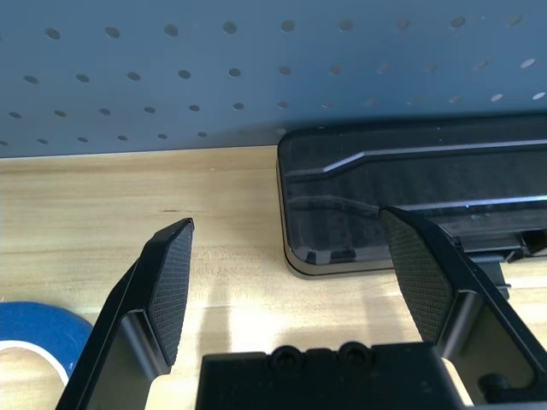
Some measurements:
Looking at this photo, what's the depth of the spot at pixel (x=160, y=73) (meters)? About 0.215 meters
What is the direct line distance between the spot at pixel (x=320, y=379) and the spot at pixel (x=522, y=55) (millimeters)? About 258 millimeters
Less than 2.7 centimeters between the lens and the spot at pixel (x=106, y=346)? Nope
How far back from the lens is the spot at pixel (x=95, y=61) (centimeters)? About 20.3 centimeters
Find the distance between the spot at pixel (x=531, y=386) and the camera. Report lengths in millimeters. About 66 millimeters
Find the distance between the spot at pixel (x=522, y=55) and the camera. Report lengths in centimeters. About 21.9 centimeters
